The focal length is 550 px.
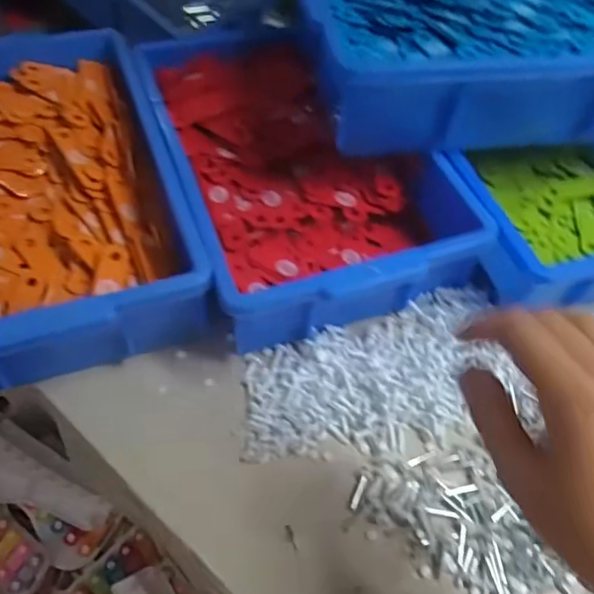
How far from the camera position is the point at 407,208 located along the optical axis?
55.2 centimetres

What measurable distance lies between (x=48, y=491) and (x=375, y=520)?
649mm

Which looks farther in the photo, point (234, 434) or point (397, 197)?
point (397, 197)

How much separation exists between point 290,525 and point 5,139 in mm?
458

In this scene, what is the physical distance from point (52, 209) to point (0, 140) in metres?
0.10

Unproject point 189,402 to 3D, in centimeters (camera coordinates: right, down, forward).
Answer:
(-8.9, 8.8, 45.7)

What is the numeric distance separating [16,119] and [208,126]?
7.53 inches

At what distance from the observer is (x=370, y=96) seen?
462mm

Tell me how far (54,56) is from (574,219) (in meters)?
0.61

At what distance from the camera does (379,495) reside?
0.42 metres

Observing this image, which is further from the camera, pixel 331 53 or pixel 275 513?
pixel 331 53

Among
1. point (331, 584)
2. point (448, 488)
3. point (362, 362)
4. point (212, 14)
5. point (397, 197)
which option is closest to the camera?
point (331, 584)

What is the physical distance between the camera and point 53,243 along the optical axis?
509 millimetres

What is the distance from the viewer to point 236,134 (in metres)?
0.56

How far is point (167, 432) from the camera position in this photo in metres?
0.44

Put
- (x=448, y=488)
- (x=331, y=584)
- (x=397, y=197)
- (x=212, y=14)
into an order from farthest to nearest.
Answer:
(x=212, y=14)
(x=397, y=197)
(x=448, y=488)
(x=331, y=584)

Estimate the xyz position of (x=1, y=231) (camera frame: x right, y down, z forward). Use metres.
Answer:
(-0.273, -0.060, 0.509)

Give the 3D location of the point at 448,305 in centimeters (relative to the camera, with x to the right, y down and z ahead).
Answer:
(14.2, 0.8, 51.6)

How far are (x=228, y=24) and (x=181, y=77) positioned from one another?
148mm

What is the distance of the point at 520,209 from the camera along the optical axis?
23.56 inches

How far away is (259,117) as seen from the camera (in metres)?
0.57

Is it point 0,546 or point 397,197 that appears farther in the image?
point 0,546

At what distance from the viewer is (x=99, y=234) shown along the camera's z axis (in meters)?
0.51
